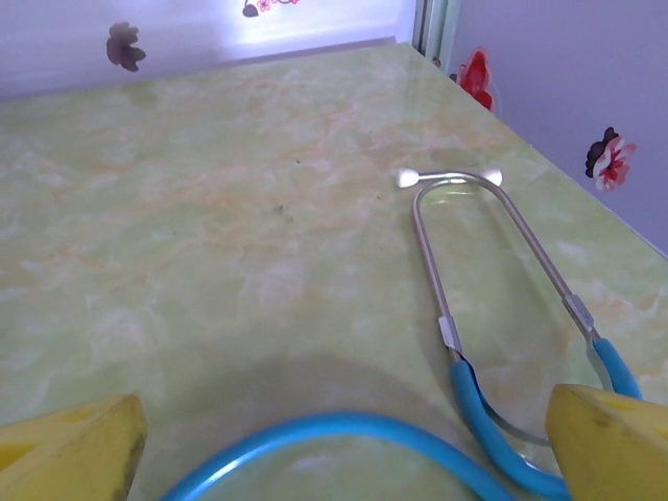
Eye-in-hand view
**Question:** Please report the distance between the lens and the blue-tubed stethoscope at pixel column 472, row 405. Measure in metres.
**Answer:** 0.16 m

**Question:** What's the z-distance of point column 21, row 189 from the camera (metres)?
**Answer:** 0.27 m

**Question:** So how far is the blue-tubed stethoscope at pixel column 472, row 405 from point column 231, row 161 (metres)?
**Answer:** 0.22 m

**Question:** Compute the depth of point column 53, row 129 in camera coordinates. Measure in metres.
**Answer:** 0.32 m

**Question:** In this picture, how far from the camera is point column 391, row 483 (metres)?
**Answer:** 0.15 m

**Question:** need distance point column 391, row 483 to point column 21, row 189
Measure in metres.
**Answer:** 0.29 m

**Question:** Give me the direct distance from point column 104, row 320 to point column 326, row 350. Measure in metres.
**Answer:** 0.11 m

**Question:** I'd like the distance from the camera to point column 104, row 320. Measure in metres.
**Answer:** 0.20 m

